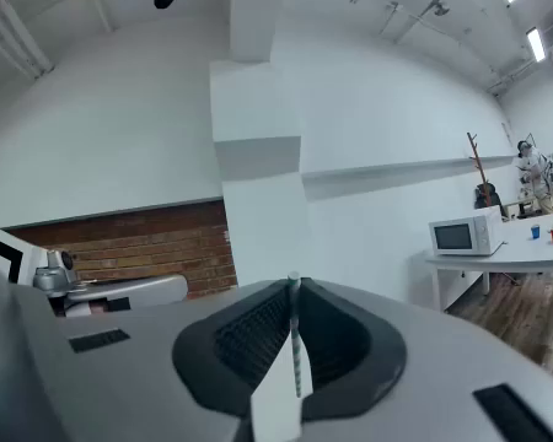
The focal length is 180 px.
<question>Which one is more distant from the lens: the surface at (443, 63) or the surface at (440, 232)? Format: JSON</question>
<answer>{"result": "surface at (443, 63)"}</answer>
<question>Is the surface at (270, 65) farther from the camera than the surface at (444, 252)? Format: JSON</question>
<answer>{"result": false}</answer>
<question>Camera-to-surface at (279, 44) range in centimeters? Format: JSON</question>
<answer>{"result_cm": 100.0}</answer>
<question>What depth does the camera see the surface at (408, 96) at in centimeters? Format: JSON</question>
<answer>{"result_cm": 119.3}</answer>
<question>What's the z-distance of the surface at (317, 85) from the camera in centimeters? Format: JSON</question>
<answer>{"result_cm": 101.8}</answer>
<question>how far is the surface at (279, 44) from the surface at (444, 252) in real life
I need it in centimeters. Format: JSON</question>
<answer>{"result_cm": 189.4}</answer>
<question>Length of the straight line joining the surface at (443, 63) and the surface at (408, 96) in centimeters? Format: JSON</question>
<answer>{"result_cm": 178.1}</answer>
